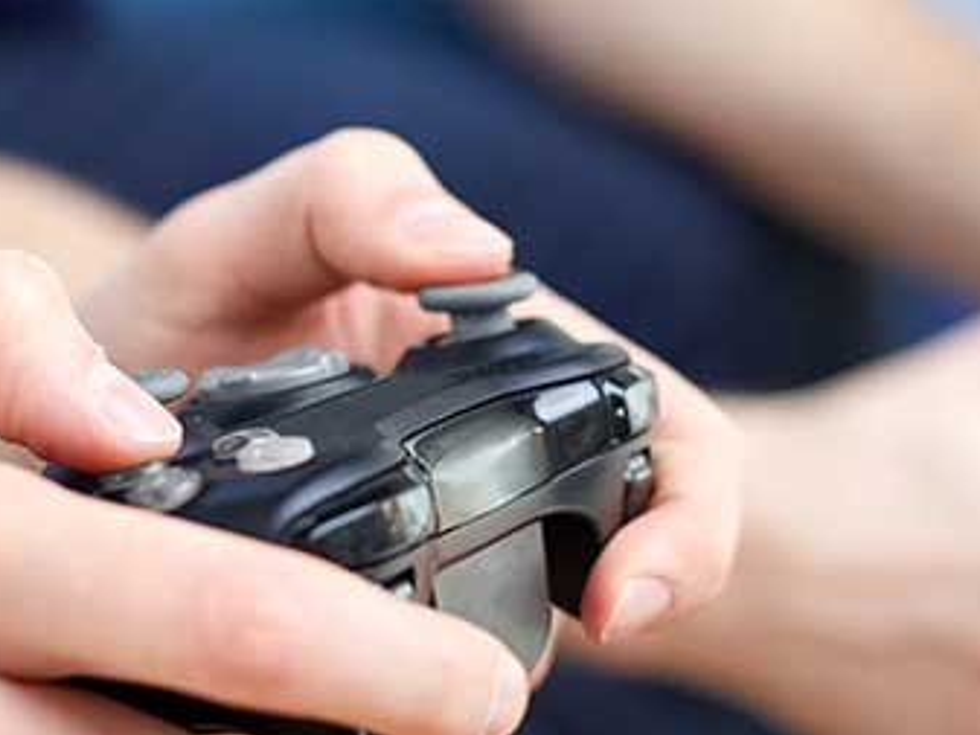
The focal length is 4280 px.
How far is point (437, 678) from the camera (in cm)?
60.7
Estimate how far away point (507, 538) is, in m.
0.65
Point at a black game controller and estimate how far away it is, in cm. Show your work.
Pixel: (408, 477)
Edge pixels: (65, 483), (652, 413)
Size in pixels = √((652 − 65)² + (483 − 413)²) = 591 px
Physical size ≈ 9.0 cm
Depth = focal length × physical size ÷ size in pixels = 4280 × 9.0 ÷ 591 = 65.2 cm
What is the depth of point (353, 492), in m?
0.62
